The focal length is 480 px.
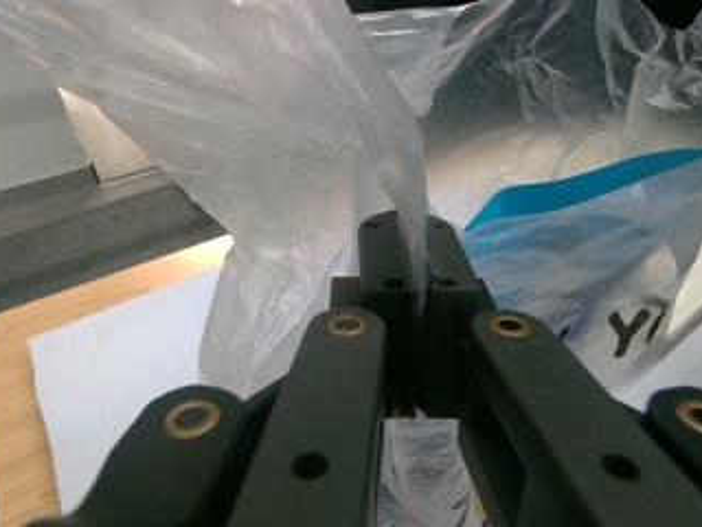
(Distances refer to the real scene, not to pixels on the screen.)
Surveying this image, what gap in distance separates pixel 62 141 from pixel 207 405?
69.87 inches

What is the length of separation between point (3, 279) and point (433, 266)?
1580 millimetres

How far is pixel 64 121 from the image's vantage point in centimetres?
150.9

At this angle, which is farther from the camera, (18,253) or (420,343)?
(18,253)

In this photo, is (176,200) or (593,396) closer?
(593,396)

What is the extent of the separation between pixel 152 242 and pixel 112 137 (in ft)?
2.232

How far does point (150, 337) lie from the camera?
429mm

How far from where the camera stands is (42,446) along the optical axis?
1.222 ft

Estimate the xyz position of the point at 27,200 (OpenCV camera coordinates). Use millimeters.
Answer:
(-1038, -201, 1559)

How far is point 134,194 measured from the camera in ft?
5.374

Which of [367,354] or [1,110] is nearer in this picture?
[367,354]

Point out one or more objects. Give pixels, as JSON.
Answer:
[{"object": "bag", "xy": [266, 141]}, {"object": "blue packet", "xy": [582, 220]}]

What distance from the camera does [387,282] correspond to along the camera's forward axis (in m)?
0.089

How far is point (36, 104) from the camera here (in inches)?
56.47

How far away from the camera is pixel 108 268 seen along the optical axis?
1379mm

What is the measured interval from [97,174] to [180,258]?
136.3 cm

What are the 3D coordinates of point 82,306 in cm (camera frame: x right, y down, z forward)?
(-26.4, 4.2, 47.6)

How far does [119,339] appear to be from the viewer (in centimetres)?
42.5
